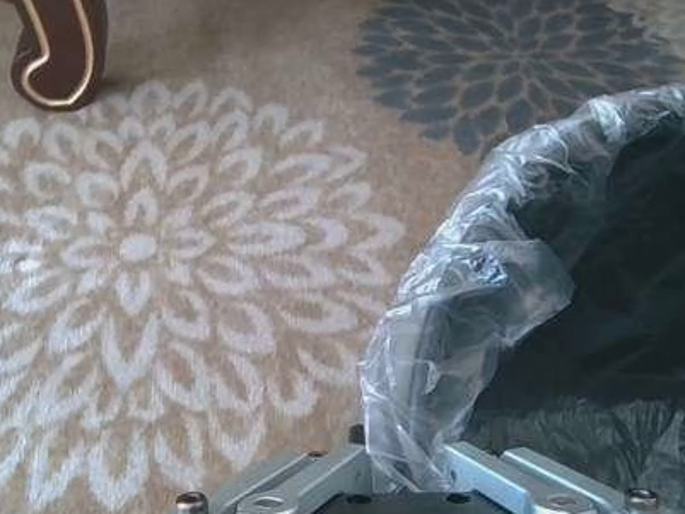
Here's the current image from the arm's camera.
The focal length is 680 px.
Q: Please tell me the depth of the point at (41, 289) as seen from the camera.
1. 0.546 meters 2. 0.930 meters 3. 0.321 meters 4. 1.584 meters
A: 1
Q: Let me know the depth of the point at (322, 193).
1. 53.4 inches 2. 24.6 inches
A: 2
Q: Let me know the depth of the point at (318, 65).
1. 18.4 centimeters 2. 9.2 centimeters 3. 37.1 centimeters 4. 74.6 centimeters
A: 4
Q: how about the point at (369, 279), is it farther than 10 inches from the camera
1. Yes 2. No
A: 1
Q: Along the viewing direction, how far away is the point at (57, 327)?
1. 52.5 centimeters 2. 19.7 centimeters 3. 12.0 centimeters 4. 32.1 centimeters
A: 1
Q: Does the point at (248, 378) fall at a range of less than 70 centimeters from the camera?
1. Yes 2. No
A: 1
